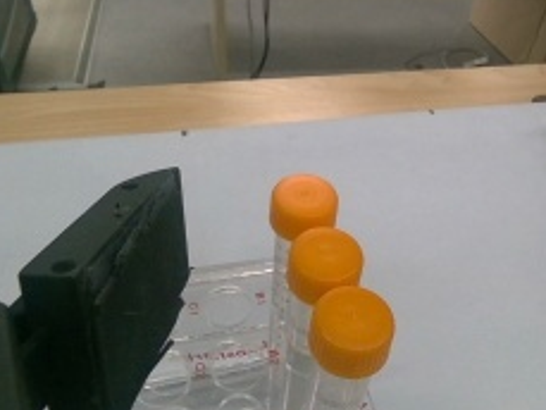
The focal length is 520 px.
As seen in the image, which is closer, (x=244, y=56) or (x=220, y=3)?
(x=220, y=3)

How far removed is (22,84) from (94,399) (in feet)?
6.099

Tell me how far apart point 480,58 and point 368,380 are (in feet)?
6.957

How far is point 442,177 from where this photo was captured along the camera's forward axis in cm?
35.6

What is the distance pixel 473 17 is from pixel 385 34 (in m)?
0.452

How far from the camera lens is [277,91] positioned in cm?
47.1

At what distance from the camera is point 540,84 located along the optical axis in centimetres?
49.6

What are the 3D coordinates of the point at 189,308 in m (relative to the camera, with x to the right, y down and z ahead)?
(-0.029, 0.037, 0.189)

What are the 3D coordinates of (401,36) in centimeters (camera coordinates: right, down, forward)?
(53.9, -70.4, 210.1)

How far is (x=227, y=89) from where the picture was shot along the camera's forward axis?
0.472 metres

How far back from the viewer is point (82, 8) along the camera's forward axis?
7.132 ft

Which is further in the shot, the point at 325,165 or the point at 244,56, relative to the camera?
the point at 244,56

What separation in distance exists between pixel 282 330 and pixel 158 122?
0.287m

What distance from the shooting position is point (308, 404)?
16.4 cm

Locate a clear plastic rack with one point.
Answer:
(218, 382)

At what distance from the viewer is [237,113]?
0.442m

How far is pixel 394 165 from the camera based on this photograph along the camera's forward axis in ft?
1.198

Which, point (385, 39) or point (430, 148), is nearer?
point (430, 148)
